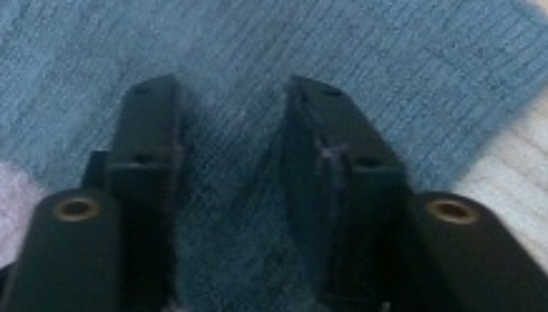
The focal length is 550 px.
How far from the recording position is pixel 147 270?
0.073 meters

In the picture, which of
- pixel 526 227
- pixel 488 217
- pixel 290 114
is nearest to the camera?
pixel 488 217

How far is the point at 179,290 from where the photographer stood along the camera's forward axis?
9.3 centimetres

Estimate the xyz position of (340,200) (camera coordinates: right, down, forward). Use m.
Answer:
(0.008, 0.006, 0.075)

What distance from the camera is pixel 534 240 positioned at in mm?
126

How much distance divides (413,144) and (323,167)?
0.034 meters

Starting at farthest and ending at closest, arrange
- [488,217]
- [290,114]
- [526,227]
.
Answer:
1. [526,227]
2. [290,114]
3. [488,217]

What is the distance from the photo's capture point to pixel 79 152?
0.097 metres

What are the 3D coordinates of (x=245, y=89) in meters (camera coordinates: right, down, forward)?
(-0.006, -0.012, 0.101)

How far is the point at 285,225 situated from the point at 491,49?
0.055 meters

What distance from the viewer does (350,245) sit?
0.251ft

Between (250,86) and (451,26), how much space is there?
4.2cm

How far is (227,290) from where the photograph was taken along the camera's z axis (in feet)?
0.307

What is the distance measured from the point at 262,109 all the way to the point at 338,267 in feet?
0.113

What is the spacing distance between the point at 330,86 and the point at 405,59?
0.073 ft

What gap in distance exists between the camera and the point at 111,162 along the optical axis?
69 millimetres

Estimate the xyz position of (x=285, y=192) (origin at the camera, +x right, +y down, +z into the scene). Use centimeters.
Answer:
(0.2, 0.6, 9.6)

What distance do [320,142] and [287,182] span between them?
1.7 centimetres

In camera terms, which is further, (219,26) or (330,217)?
(219,26)

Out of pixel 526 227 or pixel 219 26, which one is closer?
pixel 219 26

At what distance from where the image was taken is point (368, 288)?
0.079m

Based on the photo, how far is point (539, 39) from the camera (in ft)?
0.412
